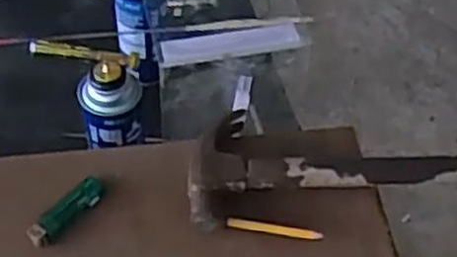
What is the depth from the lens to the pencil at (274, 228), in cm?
70.0
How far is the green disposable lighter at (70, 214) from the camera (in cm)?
71.4
